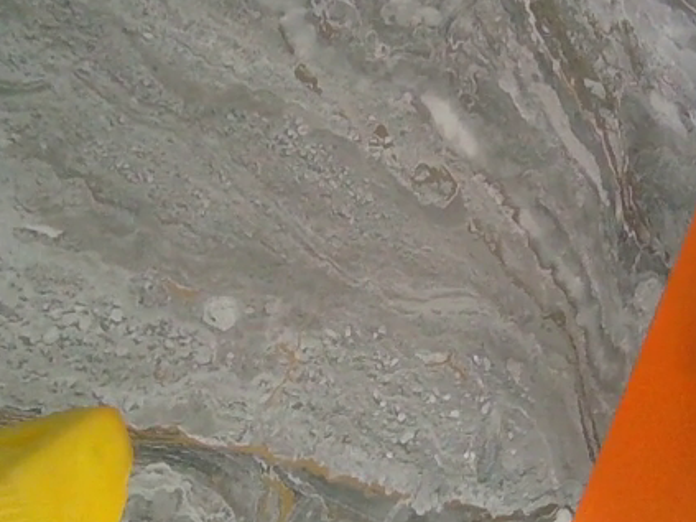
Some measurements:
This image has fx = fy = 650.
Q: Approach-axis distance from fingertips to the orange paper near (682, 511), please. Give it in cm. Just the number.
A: 16.0
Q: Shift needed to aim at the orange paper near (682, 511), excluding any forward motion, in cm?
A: right by 12.1, down by 21.5
